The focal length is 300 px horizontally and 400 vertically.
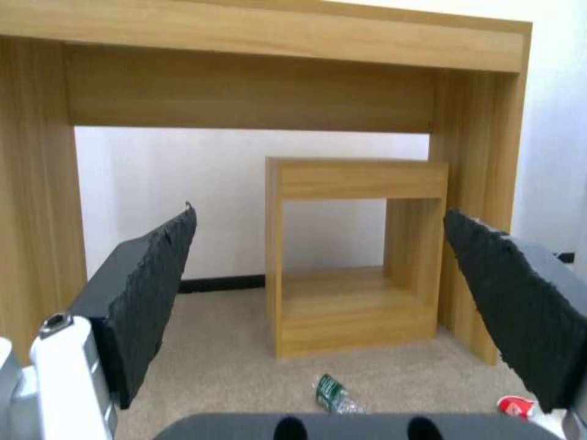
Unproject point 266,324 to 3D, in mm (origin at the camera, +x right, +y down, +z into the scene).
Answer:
(-104, 302, 1111)

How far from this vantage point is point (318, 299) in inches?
43.59

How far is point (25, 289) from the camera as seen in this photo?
717mm

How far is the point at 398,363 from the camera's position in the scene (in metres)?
0.926

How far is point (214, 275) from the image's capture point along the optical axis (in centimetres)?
135.4

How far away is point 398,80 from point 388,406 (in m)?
0.848

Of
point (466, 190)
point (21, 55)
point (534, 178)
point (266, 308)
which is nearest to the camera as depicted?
point (21, 55)

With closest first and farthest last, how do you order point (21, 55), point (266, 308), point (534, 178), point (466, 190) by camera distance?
1. point (21, 55)
2. point (466, 190)
3. point (266, 308)
4. point (534, 178)

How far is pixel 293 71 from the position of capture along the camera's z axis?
1.026m

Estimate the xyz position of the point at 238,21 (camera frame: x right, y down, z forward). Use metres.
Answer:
(-0.127, -0.341, 0.674)

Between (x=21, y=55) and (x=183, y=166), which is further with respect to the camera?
(x=183, y=166)

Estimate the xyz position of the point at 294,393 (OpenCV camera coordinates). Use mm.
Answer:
(2, 364, 809)

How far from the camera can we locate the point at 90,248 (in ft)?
4.088

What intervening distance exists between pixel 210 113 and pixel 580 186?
2.076 m

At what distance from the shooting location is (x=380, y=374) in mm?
875

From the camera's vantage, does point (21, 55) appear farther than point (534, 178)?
No

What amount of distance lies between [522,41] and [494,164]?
26.1cm

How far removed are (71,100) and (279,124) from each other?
0.667m

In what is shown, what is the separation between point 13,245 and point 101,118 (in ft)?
1.306

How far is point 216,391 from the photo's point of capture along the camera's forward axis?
81.5cm

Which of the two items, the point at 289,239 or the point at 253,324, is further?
the point at 289,239

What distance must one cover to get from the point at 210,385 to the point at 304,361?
0.288 meters

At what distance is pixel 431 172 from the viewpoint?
0.968 meters
